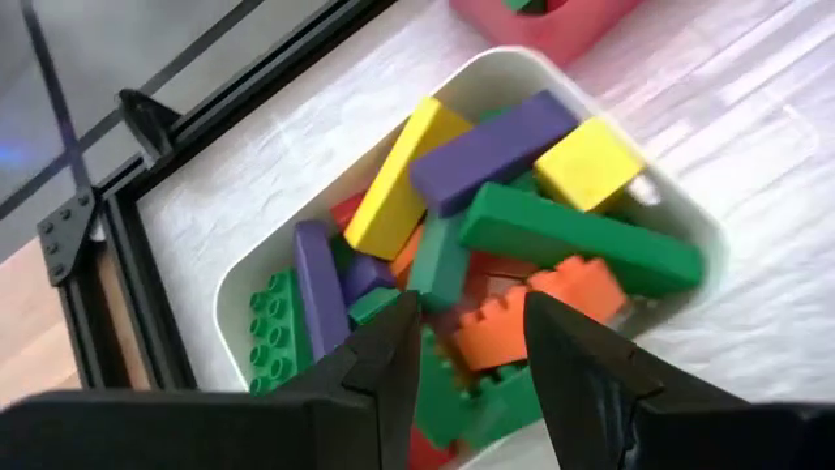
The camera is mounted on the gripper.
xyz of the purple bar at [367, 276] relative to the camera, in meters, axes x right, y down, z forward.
(-0.026, 0.018, 0.200)
